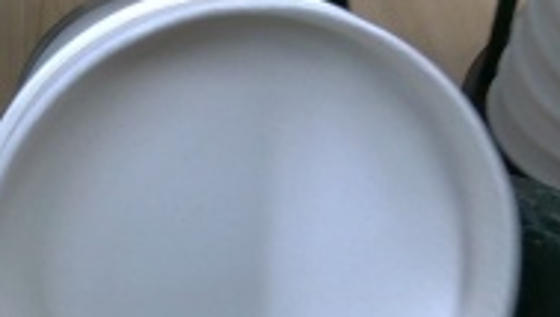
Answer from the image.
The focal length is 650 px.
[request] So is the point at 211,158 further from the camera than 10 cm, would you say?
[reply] No
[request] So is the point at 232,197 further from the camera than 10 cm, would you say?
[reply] No
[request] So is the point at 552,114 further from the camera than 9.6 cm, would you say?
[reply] Yes
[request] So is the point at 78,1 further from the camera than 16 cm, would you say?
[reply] Yes
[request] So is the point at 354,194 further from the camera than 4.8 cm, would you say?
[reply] Yes
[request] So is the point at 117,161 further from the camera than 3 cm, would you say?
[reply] Yes
